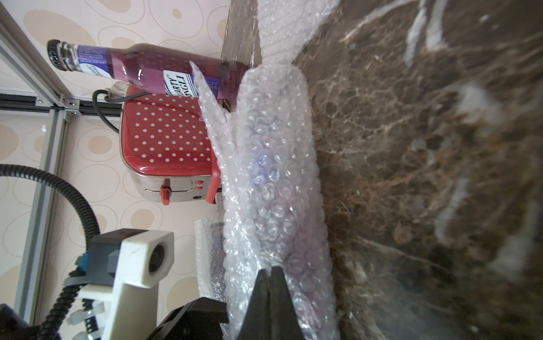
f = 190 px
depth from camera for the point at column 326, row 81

The camera is 12.8 cm from the point at column 326, row 81.

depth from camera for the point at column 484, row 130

The camera is 6.1 cm from the point at column 484, row 130.

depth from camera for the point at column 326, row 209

The camera is 13.1 cm from the point at column 326, row 209.

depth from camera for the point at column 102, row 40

The camera is 43.3 cm from the point at column 102, row 40.

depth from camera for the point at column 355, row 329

The camera is 11.1 cm from the point at column 355, row 329.

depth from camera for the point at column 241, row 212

The camera is 11.6 cm from the point at column 241, row 212.

